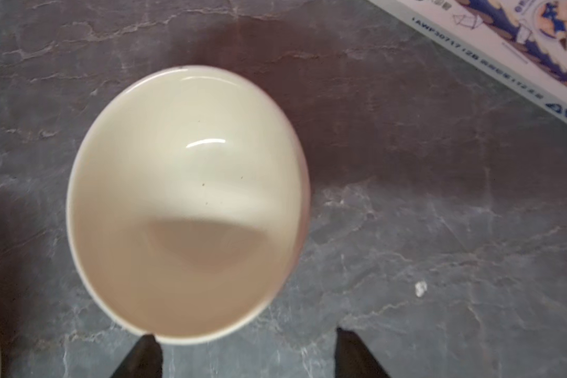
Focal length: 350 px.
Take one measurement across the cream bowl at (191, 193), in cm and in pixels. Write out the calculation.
Real span ≈ 11.4 cm
Edge pixels: (72, 170), (304, 238)
Apparent span = √((304 - 72)² + (238 - 170)²) = 242 px
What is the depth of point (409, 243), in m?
0.19
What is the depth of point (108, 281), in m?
0.16
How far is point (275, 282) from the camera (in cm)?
14.3
